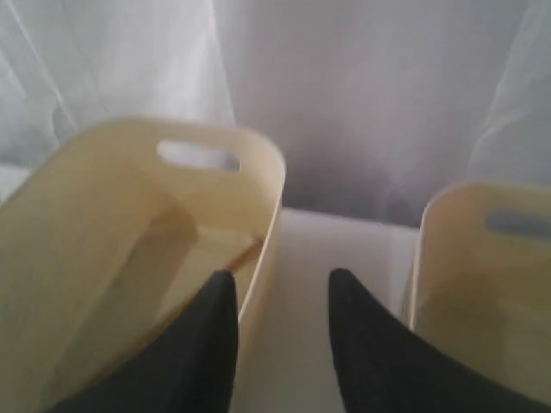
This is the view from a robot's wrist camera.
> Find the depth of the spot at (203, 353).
7.4 centimeters.
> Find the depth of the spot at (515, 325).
37.3 centimeters.
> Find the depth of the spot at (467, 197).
32.0 centimeters.
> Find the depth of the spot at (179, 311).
38.2 centimeters.
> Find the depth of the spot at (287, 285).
40.4 centimeters.
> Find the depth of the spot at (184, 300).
39.2 centimeters.
